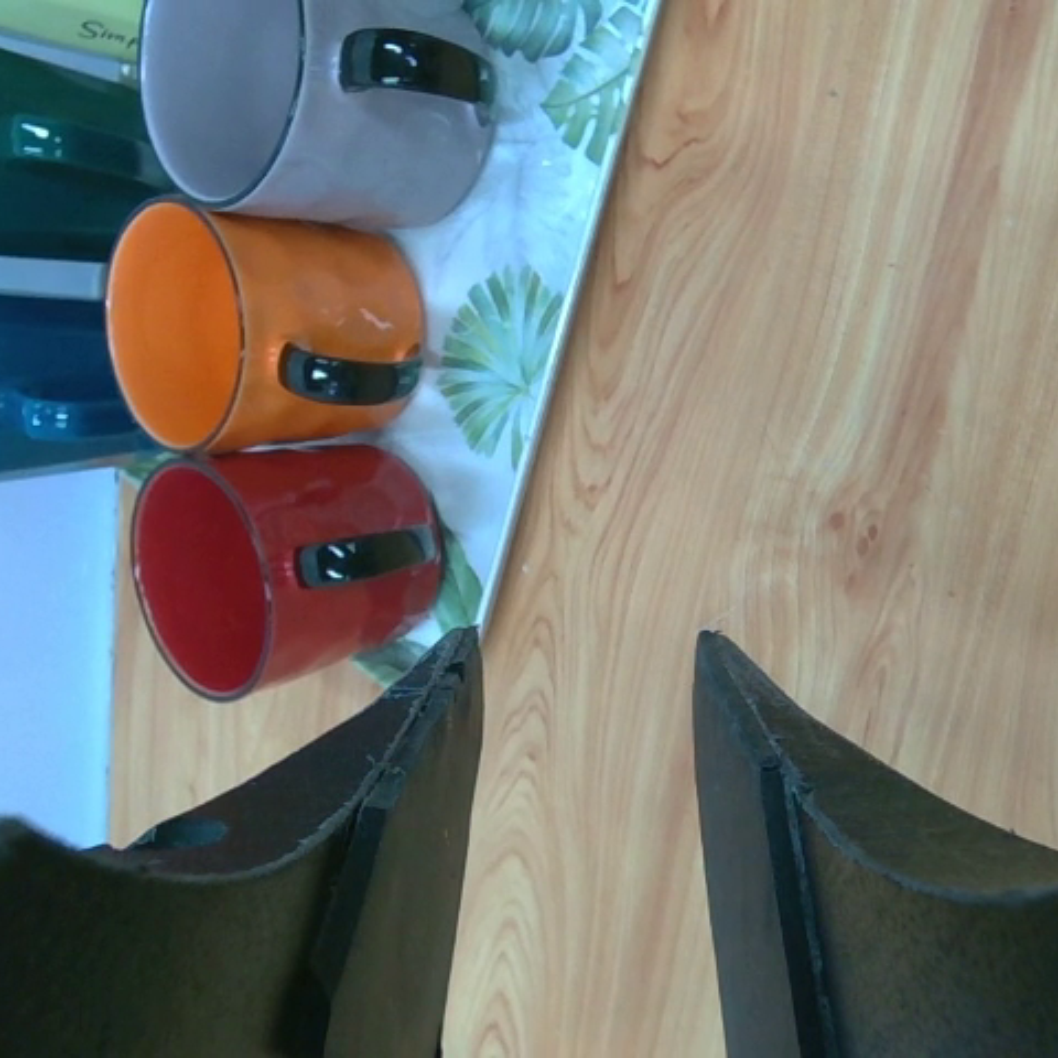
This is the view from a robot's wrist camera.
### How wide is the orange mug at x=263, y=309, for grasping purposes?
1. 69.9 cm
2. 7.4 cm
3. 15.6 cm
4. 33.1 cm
2

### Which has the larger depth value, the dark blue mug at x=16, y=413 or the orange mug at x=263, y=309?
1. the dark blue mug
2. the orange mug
1

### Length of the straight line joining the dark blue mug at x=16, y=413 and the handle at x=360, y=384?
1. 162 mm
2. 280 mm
1

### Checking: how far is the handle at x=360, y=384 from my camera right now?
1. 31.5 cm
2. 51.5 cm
1

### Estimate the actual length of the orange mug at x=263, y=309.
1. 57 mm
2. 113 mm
2

